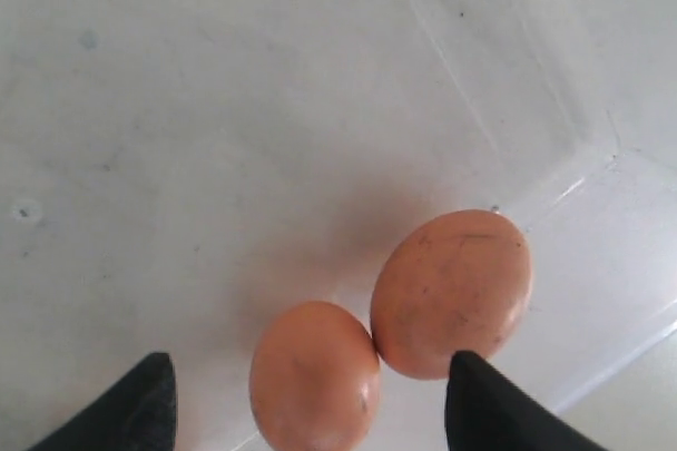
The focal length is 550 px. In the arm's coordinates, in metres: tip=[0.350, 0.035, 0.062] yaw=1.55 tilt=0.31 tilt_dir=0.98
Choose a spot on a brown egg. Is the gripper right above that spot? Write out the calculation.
Brown egg: at (452, 286)
Where the gripper would land: (262, 243)
Error right in the picture ≈ 0.045 m
Error up in the picture ≈ 0.004 m
Picture right, in the arm's axes = (cos(yaw), sin(yaw)) = (cos(1.55), sin(1.55)) = (0.021, 1.000)
Picture up, in the arm's axes = (-sin(yaw), cos(yaw)) = (-1.000, 0.021)
Move = error right × picture right + error up × picture up = 0.045 × (0.021, 1.000) + 0.004 × (-1.000, 0.021) = (-0.003, 0.045) m
Goal = tip + move = (0.350, 0.035) + (-0.003, 0.045) = (0.347, 0.080) m
Length of the move = √((-0.003)² + 0.045²) = 0.045 m
Lined up (within 0.02 m)? 0.045 ≥ 0.02, so no
